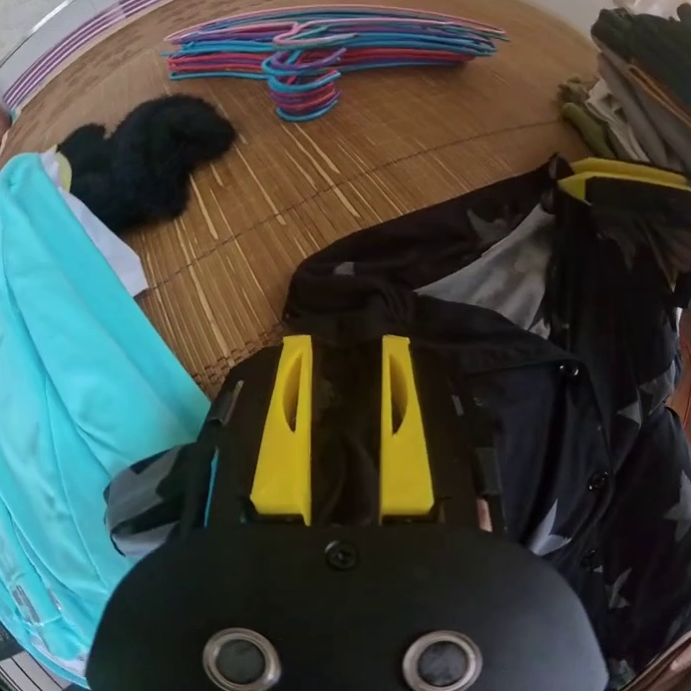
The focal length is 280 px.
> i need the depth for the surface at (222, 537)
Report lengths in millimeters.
Approximately 49 millimeters
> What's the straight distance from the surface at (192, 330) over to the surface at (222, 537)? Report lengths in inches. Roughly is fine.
Approximately 8 inches
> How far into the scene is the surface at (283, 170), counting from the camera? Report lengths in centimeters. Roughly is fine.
Approximately 24 centimeters
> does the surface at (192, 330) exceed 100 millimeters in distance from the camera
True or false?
True
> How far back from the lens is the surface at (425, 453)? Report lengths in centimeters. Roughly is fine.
Approximately 7 centimeters
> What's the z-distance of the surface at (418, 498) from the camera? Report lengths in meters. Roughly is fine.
Approximately 0.06 meters
